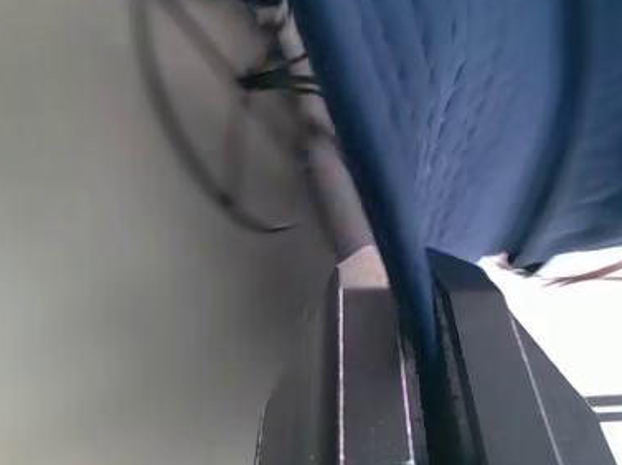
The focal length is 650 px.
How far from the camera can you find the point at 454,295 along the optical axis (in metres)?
0.074

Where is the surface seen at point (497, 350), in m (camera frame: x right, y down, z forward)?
(0.020, 0.012, 0.069)

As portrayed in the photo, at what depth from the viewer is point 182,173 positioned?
0.859 feet

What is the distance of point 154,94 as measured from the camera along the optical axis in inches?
10.19

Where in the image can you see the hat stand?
(276,79)

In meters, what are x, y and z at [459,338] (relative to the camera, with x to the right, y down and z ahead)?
(0.016, 0.011, 0.069)

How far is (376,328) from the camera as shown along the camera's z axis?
0.071 meters

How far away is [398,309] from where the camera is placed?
0.073 meters

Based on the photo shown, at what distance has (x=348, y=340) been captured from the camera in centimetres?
6.9

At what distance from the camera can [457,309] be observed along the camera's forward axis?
0.238 feet

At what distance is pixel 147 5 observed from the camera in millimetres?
269
